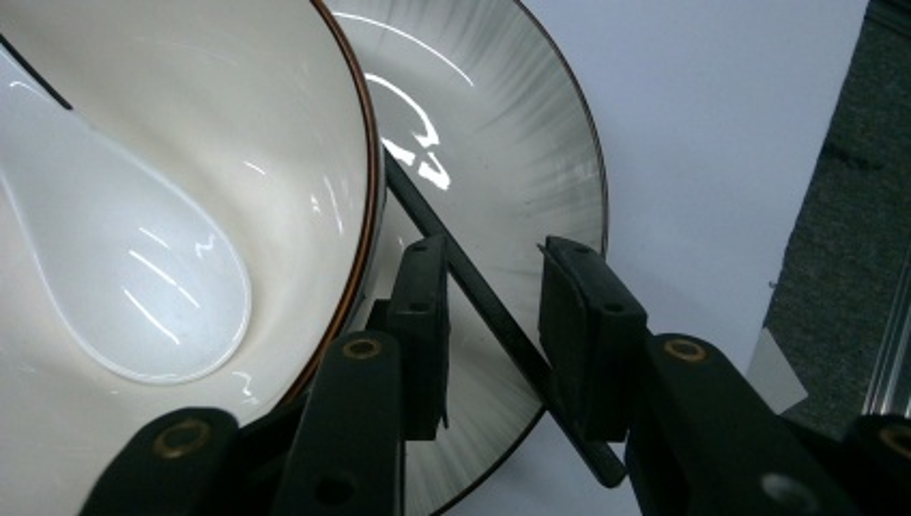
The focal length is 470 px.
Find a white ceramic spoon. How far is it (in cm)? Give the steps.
Location: (142, 271)
Endpoints: (46, 282), (148, 166)
Size in the image = √((148 - 46)² + (282 - 166)²) = 154 px
Physical size ≈ 3.6 cm
Depth = focal length · physical size / size in the image = 470 · 3.6 / 154 = 11.0 cm
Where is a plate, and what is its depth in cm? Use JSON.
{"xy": [215, 80], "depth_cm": 12.1}
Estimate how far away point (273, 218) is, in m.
0.130
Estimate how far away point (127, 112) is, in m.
0.121
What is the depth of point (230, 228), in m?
0.127
